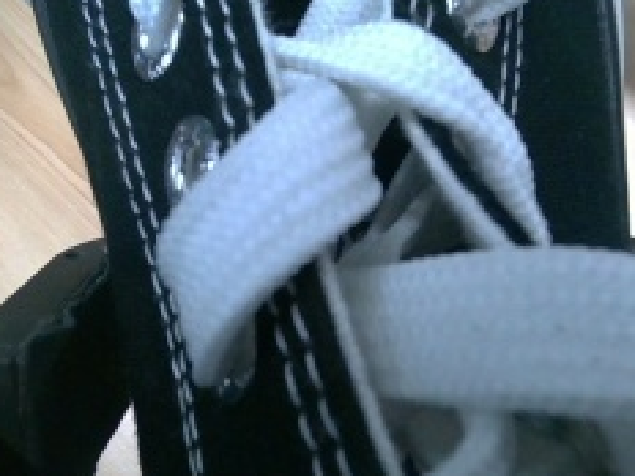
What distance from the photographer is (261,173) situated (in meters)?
0.05

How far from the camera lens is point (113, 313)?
8.1 centimetres

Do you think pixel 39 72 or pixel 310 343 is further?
pixel 39 72

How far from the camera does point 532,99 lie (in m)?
0.07

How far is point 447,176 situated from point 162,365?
0.114ft

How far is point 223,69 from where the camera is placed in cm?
5.5

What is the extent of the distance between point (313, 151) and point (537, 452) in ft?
0.11

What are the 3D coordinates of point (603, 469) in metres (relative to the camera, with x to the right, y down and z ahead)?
(0.025, 0.020, 0.051)

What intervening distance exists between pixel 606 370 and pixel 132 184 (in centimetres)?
4.8

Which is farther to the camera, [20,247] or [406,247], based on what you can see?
[20,247]

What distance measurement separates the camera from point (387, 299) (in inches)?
2.08

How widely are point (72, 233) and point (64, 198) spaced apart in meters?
0.02

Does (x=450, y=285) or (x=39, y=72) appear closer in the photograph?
(x=450, y=285)

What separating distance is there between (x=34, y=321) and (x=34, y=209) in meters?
0.21

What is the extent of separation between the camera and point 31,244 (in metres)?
0.25

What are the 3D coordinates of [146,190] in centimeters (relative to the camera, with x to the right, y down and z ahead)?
(-1.8, -0.5, 6.1)

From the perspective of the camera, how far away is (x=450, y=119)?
56 millimetres

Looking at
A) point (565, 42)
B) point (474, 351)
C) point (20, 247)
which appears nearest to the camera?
point (474, 351)

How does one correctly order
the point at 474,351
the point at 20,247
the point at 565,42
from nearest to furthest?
the point at 474,351 < the point at 565,42 < the point at 20,247

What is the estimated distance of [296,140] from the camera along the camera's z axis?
5.2 cm

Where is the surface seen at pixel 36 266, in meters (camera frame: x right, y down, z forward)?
(-0.118, 0.012, 0.252)

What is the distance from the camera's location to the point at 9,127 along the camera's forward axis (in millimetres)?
266

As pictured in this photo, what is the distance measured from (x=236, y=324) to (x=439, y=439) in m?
0.02
